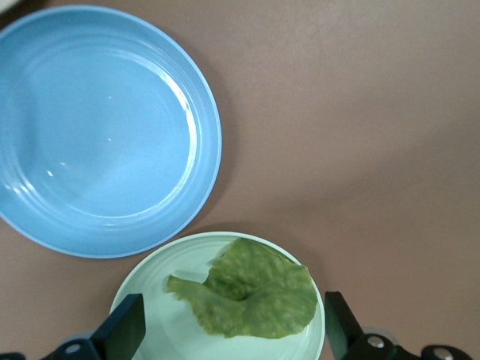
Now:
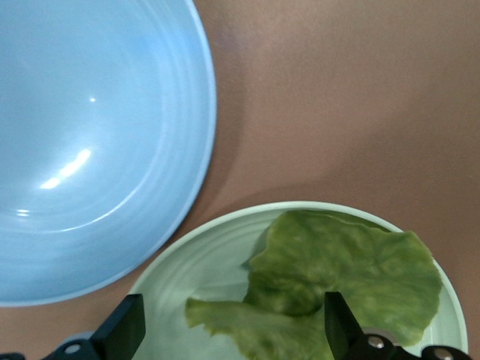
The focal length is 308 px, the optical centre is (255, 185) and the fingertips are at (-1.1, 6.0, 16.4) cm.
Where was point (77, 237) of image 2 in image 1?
[111, 223]
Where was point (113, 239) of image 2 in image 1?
[135, 230]
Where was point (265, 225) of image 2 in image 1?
[227, 242]
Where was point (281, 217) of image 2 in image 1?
[237, 240]
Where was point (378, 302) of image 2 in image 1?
[282, 304]
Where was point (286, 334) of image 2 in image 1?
[223, 308]
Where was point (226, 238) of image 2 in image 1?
[202, 244]
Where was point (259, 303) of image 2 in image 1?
[212, 287]
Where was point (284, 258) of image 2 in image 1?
[233, 264]
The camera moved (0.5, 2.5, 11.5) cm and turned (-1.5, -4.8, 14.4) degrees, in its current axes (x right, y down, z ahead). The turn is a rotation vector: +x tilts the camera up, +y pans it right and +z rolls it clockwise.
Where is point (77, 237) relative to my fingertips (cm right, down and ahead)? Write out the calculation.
In image 1: (111, 223)
Lens distortion: small
With the camera's turn undone = (111, 223) rotated by (1.5, 4.8, -14.4) degrees = (154, 244)
Parallax in x = 154 - 77 = 77 px
Pixels from centre = 154 - 255 = -101 px
Depth = (focal length * move right - pixels from centre * move ahead) / parallax = (308 * 0.5 - (-101) * 11.5) / 77 = (154 - (-1161.5)) / 77 = 1315.5 / 77 = 17.1 cm
Right of the camera = (x - centre x) * depth / focal length = (77 - 255) * 17.1 / 308 = -9.9 cm
Down from the camera = (y - centre y) * depth / focal length = (237 - 185) * 17.1 / 308 = 2.9 cm
Offset = (right, down, depth) - fingertips = (-9.9, 2.9, 17.1) - (-1.1, 6.0, 16.4) = (-8.8, -3.1, 0.7) cm
Would closing now pinch that exact spot? no
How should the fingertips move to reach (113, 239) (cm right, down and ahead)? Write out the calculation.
In image 1: (135, 230)
Lens distortion: small
With the camera's turn undone = (135, 230) rotated by (1.5, 4.8, -14.4) degrees = (177, 245)
Parallax in x = 177 - 113 = 64 px
Pixels from centre = 177 - 255 = -78 px
Depth = (focal length * move right - pixels from centre * move ahead) / parallax = (308 * 0.5 - (-78) * 11.5) / 64 = (154 - (-897)) / 64 = 1051 / 64 = 16.4 cm
Right of the camera = (x - centre x) * depth / focal length = (113 - 255) * 16.4 / 308 = -7.6 cm
Down from the camera = (y - centre y) * depth / focal length = (239 - 185) * 16.4 / 308 = 2.9 cm
Offset = (right, down, depth) - fingertips = (-7.6, 2.9, 16.4) - (-1.1, 6.0, 16.4) = (-6.5, -3.1, 0.0) cm
Would closing now pinch that exact spot? no
